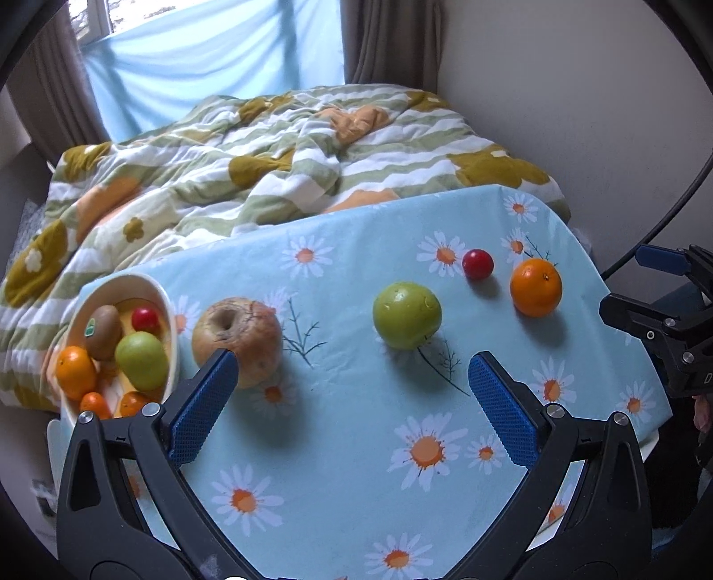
If a cursor that belongs on the brownish apple at <238, 338> sat on the orange at <535, 288> instead, which way would it be off, left or right?
[A] left [B] right
Answer:
[B] right
If the image were spun a whole turn in its own plane, would the brownish apple at <238, 338> lie to the left or right of the green apple at <406, 315>?
[A] left [B] right
Answer:
[A] left
Is the white bowl at <164, 301> neither left of the centre nor in the exact middle of the photo?
[A] yes [B] no
Answer:
[B] no
